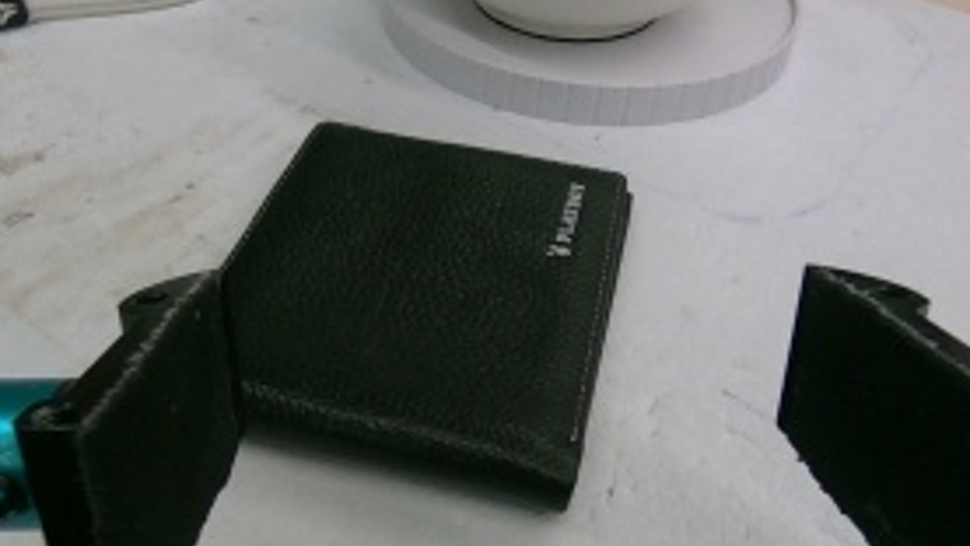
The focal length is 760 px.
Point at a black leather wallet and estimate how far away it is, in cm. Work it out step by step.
Position in the image: (421, 260)
Endpoints: (224, 268), (599, 343)
Size in pixels = √((599 - 224)² + (343 - 268)²) = 382 px
Real size ≈ 9.4 cm
Distance = focal length · real size / size in pixels = 760 · 9.4 / 382 = 18.7 cm
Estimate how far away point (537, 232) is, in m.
0.203
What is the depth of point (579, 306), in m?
0.185
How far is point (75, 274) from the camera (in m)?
0.210
